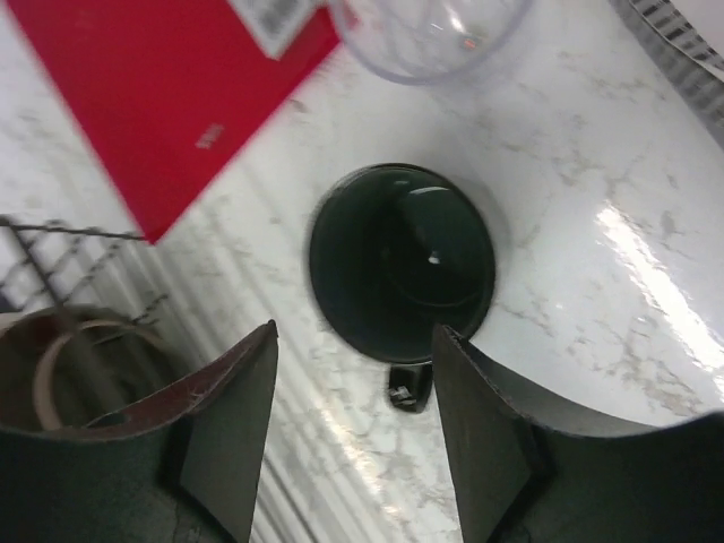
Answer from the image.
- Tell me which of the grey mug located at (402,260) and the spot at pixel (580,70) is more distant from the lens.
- The grey mug located at (402,260).
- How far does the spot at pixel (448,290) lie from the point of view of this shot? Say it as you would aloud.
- Twenty-seven centimetres.
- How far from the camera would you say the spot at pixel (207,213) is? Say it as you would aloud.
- Thirty-four centimetres.
